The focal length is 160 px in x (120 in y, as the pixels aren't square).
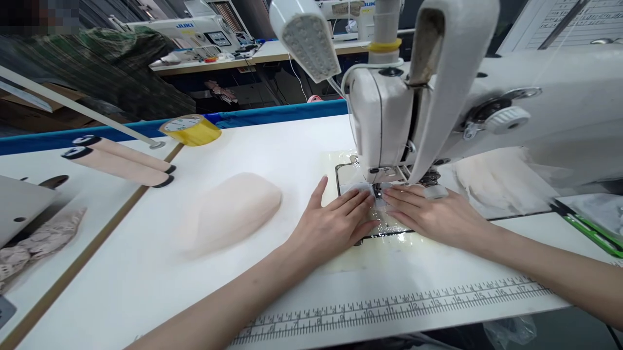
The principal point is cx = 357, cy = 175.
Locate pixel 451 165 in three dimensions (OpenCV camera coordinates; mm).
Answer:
(176, -25, 290)

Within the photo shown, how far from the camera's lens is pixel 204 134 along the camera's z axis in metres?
0.380

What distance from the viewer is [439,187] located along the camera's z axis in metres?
0.132

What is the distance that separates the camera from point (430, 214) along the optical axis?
182mm

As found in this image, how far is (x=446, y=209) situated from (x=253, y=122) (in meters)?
0.648

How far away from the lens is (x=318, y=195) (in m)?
0.220

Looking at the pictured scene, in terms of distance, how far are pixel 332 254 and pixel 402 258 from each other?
9.2cm

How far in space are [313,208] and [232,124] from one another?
0.558m

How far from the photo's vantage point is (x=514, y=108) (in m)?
0.066

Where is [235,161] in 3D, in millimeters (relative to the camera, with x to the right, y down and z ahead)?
(-270, -42, 345)

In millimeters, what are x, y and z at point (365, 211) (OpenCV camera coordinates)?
(12, 70, 226)

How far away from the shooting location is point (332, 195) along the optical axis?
0.271 meters

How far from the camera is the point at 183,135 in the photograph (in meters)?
0.380

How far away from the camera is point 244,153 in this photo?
359 mm

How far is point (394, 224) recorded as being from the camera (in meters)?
0.235
